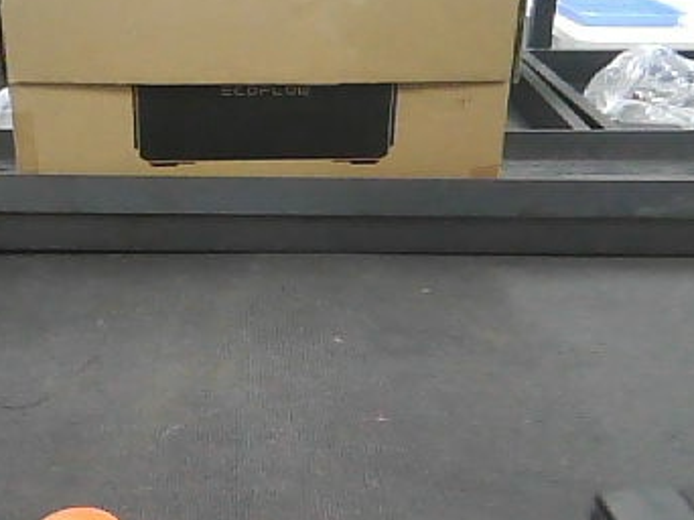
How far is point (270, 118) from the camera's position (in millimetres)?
938

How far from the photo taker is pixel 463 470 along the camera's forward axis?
0.664m

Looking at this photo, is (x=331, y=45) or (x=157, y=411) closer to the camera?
(x=157, y=411)

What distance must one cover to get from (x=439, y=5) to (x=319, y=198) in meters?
0.202

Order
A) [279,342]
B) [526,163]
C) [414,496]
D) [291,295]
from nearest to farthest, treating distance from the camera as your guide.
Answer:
1. [414,496]
2. [279,342]
3. [291,295]
4. [526,163]

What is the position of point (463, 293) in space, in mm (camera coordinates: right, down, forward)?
(103, 30, 905)

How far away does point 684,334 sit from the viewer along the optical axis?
2.824 ft

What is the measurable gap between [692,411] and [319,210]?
36.5cm

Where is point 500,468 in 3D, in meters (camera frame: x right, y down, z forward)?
(0.099, 0.136, 0.670)

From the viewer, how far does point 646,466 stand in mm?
686

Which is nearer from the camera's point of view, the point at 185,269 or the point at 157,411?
the point at 157,411

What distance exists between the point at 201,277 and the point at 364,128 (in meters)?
0.210

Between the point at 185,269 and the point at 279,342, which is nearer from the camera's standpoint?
the point at 279,342

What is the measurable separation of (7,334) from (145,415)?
0.571 ft

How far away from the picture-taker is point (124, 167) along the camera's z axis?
935mm

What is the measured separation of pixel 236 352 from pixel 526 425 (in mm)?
225

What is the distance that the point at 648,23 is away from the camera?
2.282 metres

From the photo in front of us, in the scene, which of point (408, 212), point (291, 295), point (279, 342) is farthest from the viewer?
point (408, 212)

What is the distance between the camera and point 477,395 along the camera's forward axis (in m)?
0.749

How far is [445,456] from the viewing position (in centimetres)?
67.7

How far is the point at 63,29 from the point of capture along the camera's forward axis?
2.855 feet

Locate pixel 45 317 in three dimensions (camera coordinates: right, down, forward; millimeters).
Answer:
(-254, 49, 823)

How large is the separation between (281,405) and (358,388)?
62mm
